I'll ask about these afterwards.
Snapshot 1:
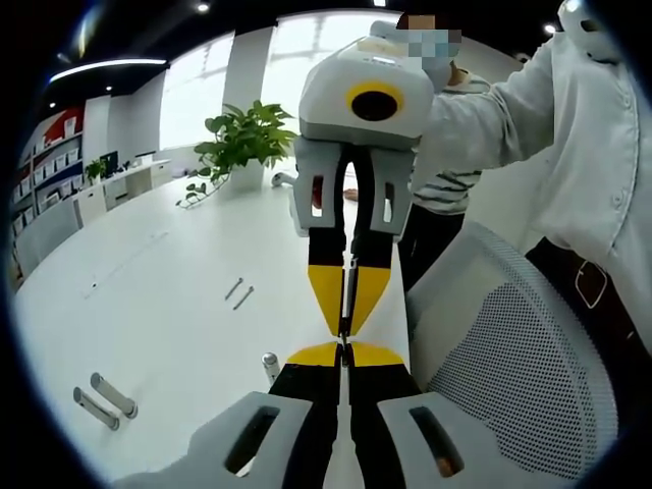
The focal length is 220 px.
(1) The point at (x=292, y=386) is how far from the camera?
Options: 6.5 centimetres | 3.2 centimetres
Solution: 6.5 centimetres
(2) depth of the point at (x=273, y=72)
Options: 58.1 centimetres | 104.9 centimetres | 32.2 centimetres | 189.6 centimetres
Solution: 189.6 centimetres
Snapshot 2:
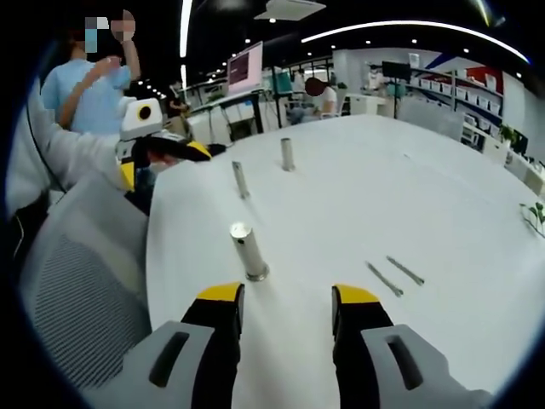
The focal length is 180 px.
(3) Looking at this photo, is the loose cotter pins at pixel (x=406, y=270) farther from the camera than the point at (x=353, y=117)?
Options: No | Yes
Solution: No
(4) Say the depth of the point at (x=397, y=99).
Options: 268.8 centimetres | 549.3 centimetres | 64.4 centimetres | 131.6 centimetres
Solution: 268.8 centimetres
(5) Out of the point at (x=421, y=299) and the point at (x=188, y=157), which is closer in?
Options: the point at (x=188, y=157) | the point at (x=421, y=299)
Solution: the point at (x=421, y=299)
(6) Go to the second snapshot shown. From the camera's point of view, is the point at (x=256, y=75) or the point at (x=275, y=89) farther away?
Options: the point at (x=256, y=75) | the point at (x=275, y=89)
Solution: the point at (x=275, y=89)
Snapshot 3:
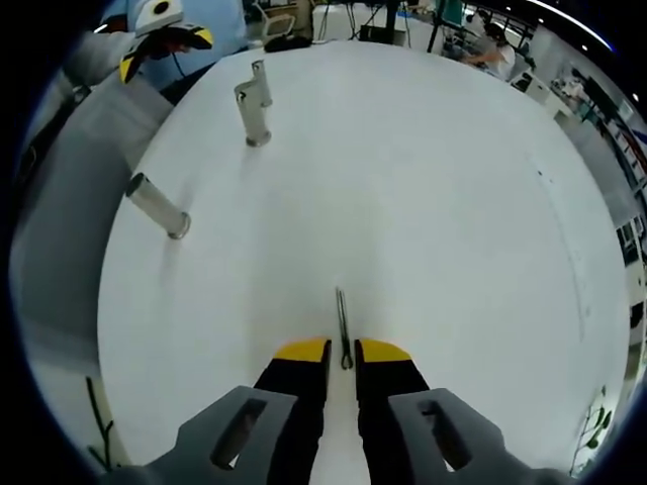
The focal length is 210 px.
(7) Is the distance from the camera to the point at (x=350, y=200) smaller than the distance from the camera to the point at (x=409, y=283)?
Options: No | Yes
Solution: No
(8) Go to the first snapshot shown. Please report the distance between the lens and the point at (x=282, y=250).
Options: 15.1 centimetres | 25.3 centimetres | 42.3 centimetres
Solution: 42.3 centimetres
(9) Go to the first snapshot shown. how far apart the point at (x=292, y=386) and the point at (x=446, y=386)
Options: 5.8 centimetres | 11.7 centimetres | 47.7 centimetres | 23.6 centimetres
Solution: 23.6 centimetres
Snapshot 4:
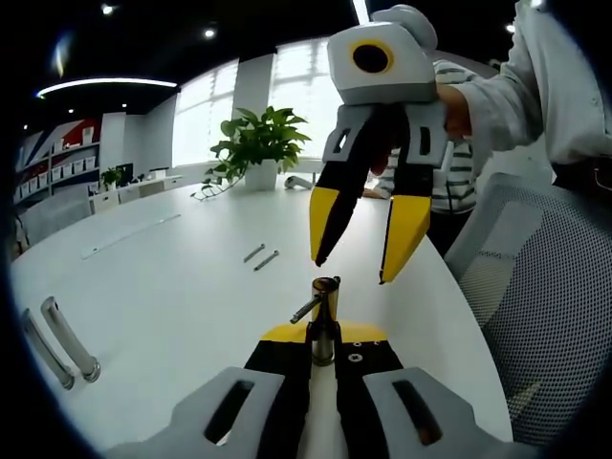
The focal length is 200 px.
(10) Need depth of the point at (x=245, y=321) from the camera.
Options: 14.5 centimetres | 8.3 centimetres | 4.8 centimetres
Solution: 14.5 centimetres
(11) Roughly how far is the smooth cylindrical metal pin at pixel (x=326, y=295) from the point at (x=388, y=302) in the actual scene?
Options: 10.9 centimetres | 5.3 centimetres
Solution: 10.9 centimetres
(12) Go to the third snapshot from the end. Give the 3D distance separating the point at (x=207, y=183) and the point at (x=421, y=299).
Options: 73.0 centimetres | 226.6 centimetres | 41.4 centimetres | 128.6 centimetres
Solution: 41.4 centimetres
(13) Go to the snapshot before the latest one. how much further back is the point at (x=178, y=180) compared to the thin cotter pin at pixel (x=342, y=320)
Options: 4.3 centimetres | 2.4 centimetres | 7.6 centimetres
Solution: 4.3 centimetres
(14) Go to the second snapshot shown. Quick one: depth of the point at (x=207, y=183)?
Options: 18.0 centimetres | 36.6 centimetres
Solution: 36.6 centimetres
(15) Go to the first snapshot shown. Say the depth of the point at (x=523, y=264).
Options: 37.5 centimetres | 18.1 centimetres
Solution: 18.1 centimetres
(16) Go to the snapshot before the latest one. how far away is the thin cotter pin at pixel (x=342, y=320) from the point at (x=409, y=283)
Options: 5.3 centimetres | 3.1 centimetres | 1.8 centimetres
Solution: 5.3 centimetres
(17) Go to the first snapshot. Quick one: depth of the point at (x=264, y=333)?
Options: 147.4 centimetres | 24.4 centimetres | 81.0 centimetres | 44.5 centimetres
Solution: 24.4 centimetres
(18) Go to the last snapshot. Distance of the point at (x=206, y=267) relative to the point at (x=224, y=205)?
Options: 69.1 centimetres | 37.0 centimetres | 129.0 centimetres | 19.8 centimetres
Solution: 37.0 centimetres
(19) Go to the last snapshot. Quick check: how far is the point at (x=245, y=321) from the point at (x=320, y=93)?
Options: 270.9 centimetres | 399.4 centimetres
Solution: 270.9 centimetres
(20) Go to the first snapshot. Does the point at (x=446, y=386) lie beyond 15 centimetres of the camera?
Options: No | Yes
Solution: Yes
